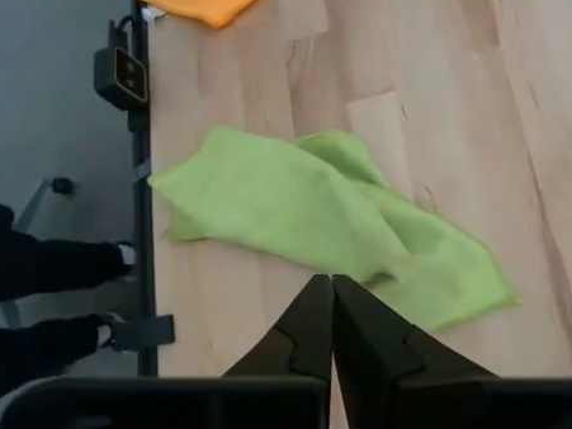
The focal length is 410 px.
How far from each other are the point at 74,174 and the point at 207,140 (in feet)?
4.116

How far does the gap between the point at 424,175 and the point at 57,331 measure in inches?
40.13

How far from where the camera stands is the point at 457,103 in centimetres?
34.2

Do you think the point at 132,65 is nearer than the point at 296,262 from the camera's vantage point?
No

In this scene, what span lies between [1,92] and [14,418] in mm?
2015

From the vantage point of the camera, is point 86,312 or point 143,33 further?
point 86,312

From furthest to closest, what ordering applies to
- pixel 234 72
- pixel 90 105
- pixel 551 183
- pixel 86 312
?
pixel 90 105
pixel 86 312
pixel 234 72
pixel 551 183

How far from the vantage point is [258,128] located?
0.389m

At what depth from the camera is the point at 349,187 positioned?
30.6 cm

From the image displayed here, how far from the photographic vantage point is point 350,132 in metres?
0.346

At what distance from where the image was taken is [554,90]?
32.2 cm

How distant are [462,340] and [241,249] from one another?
0.632ft

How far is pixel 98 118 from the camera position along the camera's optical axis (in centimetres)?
146.7

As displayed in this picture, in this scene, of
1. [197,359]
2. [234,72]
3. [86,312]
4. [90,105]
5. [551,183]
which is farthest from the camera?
[90,105]

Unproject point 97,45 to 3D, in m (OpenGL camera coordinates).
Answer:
(-0.708, 0.635, -1.552)

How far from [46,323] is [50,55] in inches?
44.00

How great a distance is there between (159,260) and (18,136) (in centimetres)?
151.1

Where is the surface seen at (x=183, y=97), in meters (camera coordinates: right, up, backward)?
(-0.104, 0.119, -0.421)

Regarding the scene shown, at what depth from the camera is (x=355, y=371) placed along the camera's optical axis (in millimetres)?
79

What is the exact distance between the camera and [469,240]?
1.007 feet

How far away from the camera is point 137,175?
0.416 m

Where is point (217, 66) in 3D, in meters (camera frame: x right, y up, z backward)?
(-0.069, 0.149, -0.417)

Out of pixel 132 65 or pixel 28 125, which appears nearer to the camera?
pixel 132 65
